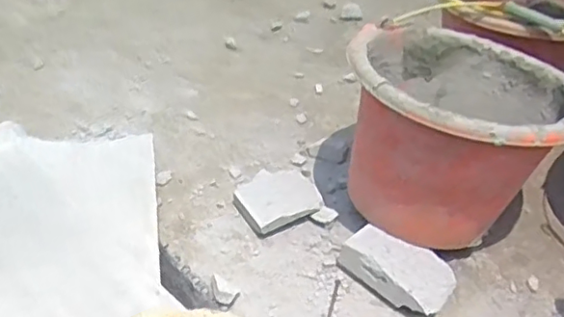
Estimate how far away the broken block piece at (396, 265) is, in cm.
75.8
